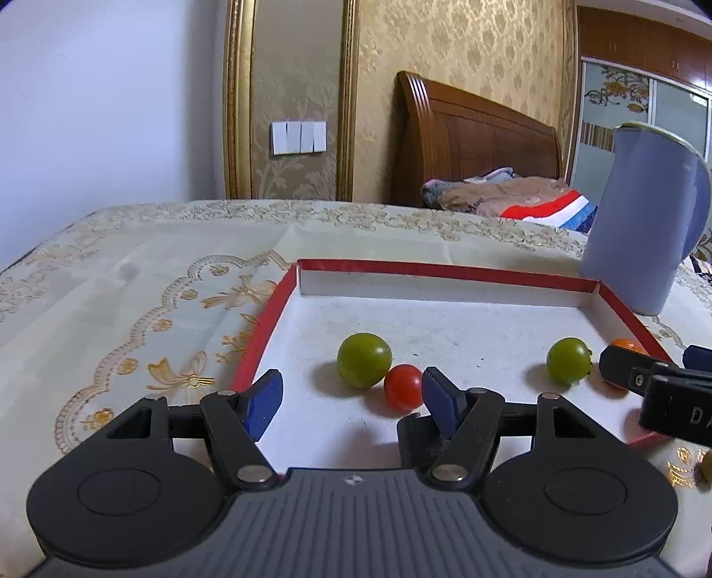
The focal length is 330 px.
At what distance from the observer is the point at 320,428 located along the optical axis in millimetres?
180

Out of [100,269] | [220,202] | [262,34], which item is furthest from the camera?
[262,34]

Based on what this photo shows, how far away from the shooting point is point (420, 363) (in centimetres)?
23.3

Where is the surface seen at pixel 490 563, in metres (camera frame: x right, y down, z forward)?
(0.021, 0.041, 0.035)

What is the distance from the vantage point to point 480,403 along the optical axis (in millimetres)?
92

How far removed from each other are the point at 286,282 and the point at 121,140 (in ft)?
2.440

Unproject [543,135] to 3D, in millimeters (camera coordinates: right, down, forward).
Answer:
(1304, -1092, 1816)

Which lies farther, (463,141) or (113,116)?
(463,141)

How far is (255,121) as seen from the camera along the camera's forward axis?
0.757 metres

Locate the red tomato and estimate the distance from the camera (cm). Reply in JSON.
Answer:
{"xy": [403, 386], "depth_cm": 18.5}

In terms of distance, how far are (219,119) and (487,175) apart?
1.153m

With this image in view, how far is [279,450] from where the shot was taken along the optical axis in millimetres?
164

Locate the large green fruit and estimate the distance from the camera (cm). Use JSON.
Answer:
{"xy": [364, 360], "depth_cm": 19.3}

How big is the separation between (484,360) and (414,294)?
0.092m

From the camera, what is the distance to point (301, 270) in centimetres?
28.5

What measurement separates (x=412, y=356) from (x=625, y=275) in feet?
1.029

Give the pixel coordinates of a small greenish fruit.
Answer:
[706,465]

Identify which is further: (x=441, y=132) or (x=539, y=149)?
(x=539, y=149)

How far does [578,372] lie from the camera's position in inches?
7.69

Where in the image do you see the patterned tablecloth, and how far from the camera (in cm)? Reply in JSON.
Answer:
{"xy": [134, 276], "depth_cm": 31.8}

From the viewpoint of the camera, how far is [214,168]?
2.703 ft
